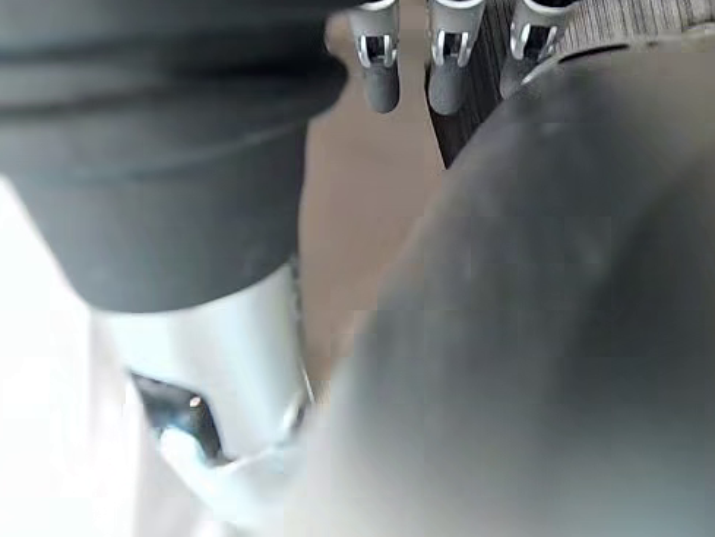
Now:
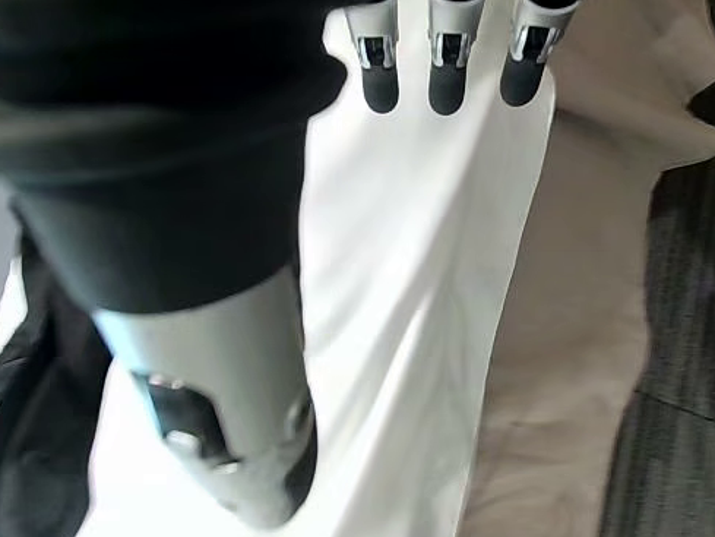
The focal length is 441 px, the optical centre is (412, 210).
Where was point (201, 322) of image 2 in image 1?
on the gripper
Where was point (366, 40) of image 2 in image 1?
on the gripper
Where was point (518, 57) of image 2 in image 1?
on the gripper
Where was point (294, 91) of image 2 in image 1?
on the gripper
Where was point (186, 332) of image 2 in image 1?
on the gripper
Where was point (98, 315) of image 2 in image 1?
on the gripper
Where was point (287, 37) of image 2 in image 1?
on the gripper
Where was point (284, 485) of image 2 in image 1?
on the gripper
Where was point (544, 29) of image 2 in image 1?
on the gripper
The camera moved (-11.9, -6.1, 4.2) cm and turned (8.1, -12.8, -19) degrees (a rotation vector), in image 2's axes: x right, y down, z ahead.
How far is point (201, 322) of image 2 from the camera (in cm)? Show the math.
Match in image 1: it moves with the camera, so can't triangulate
Depth ≈ 6.0 cm
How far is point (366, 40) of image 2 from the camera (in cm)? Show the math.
Match in image 1: it moves with the camera, so can't triangulate
Depth ≈ 14.2 cm
